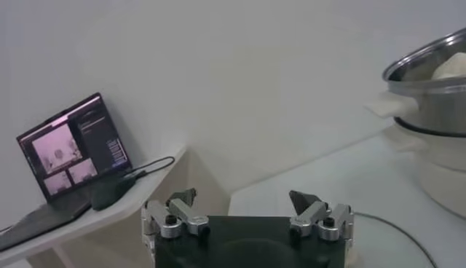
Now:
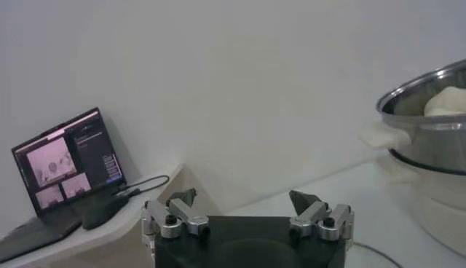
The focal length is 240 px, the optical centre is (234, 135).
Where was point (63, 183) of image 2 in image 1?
[70, 169]
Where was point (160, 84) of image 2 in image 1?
[160, 65]
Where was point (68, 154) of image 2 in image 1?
[73, 141]
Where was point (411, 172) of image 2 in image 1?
[418, 139]
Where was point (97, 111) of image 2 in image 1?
[99, 96]
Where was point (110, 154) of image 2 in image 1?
[114, 138]
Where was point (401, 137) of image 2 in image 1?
[408, 104]
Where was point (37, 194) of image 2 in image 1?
[45, 181]
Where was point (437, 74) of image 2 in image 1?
[447, 41]
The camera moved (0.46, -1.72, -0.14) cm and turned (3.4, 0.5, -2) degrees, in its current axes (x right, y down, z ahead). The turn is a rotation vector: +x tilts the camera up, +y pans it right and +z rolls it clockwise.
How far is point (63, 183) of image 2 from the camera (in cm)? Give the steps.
In image 1: (70, 169)
Lens distortion: small
With the camera's turn undone = (70, 169) rotated by (-3.4, -0.5, 2) degrees = (64, 178)
Parallax in y = 178 - 183 = -5 px, too small to triangulate
Depth: about 76.8 cm
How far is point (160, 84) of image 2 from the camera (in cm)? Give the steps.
In image 1: (160, 65)
Lens distortion: small
With the camera's turn undone = (160, 65) rotated by (-3.4, -0.5, 2) degrees = (161, 78)
Parallax in y = 78 - 84 = -6 px, too small to triangulate
Depth: about 70.5 cm
